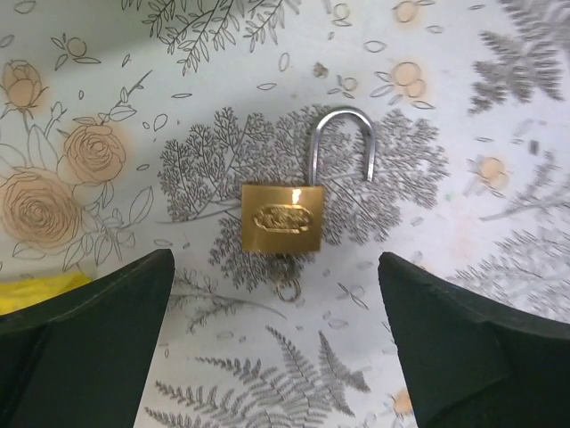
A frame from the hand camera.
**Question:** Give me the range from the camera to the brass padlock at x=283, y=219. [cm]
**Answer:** 15.7 centimeters.

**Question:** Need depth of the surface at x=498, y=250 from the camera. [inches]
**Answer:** 6.8 inches.

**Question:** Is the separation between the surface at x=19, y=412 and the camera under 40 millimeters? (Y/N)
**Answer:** N.

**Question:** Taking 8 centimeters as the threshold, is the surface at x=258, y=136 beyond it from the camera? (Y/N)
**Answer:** Y.

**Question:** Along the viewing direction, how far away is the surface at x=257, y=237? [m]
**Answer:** 0.158 meters.

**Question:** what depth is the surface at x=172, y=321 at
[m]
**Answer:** 0.182 meters.

